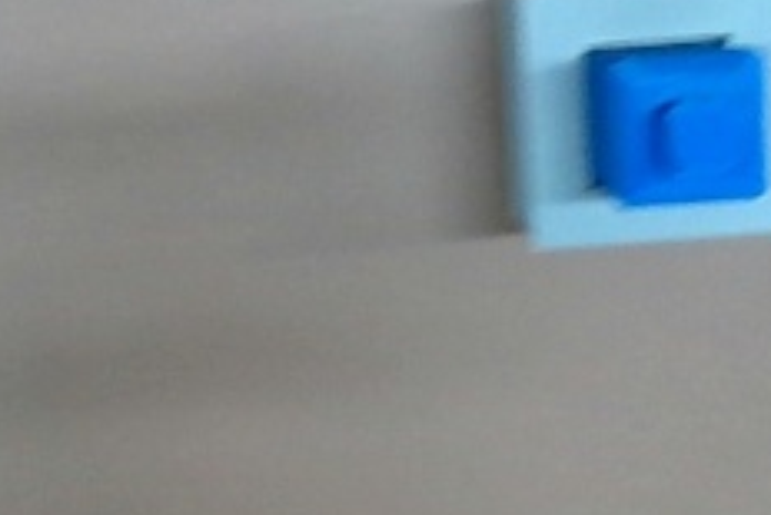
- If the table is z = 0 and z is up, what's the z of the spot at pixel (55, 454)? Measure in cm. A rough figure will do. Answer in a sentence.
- Measured up from the table, the spot at pixel (55, 454) is at 0 cm.
